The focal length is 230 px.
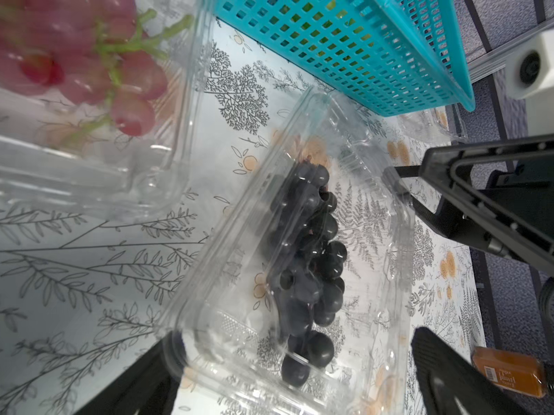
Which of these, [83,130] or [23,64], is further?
[83,130]

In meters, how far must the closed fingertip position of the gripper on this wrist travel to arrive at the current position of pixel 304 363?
0.08

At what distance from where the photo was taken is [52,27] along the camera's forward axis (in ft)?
0.33

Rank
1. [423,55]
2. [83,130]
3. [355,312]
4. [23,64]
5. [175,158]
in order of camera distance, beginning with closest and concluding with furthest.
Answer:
[23,64] → [83,130] → [175,158] → [423,55] → [355,312]

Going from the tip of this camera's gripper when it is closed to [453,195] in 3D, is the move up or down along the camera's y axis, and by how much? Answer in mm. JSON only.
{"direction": "up", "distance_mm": 55}

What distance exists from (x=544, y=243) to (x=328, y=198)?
0.12m

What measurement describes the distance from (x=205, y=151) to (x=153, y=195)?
4.4 cm

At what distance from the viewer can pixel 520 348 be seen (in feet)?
1.50

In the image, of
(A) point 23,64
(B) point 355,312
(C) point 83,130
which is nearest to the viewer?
(A) point 23,64

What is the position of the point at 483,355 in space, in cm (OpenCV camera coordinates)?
(36.8, 24.8, 38.8)

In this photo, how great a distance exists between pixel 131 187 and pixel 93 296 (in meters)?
0.05

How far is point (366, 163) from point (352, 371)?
0.22 metres

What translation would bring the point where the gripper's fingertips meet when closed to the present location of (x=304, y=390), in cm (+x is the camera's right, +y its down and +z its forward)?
(1.4, 8.3, 8.5)

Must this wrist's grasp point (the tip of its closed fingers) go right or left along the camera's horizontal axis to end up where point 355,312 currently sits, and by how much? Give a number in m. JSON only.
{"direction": "right", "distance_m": 0.072}

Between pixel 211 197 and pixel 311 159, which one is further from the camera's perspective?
pixel 311 159

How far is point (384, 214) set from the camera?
29.7 centimetres

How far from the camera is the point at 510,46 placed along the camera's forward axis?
0.51 m

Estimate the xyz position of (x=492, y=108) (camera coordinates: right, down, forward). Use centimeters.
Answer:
(54.8, -23.7, 54.8)

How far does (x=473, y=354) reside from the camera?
400mm

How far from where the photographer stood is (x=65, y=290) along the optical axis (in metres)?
0.12

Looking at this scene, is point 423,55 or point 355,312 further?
point 355,312

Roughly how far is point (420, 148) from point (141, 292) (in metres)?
0.47

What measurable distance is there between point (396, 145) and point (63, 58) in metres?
0.38

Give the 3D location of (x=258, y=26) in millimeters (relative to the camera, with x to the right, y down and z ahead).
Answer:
(-14, -137, 190)

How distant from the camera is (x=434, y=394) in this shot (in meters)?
0.08

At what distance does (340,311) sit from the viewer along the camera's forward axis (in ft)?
0.72

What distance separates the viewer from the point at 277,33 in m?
0.20
